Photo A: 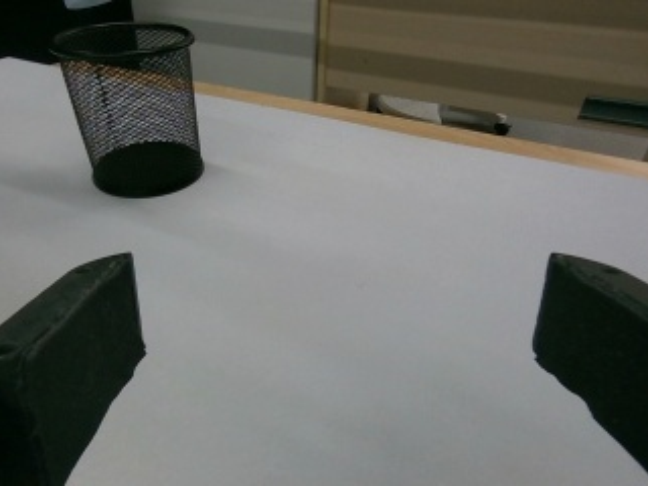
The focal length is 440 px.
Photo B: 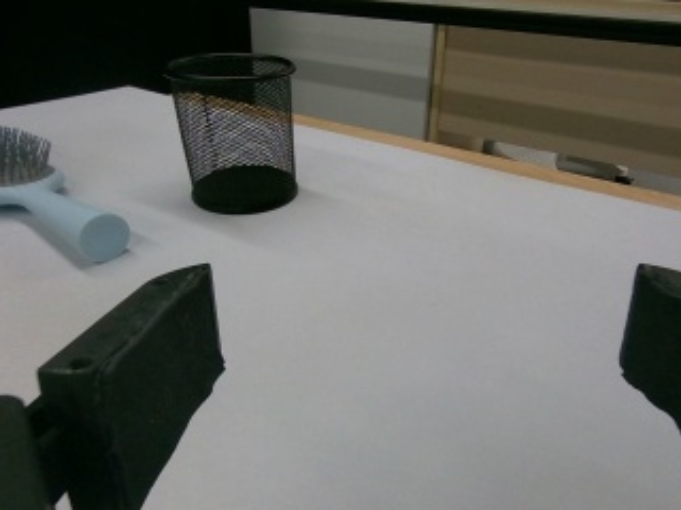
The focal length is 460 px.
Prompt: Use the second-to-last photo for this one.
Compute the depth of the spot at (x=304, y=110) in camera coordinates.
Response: 51.8 cm

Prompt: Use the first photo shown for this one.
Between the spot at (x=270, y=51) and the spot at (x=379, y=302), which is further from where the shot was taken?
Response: the spot at (x=270, y=51)

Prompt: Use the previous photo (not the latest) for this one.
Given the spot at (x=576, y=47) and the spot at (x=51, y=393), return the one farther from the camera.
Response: the spot at (x=576, y=47)

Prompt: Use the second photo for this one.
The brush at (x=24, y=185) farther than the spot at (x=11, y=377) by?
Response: 13.0 cm

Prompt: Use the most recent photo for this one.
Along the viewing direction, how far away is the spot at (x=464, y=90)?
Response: 143.5 cm

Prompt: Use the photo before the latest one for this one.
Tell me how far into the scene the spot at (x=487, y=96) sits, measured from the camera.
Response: 134.6 cm

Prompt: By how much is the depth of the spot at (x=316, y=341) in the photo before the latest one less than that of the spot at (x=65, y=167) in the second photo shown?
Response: 22.1 cm

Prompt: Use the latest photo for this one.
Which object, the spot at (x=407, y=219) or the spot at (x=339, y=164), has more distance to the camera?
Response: the spot at (x=339, y=164)

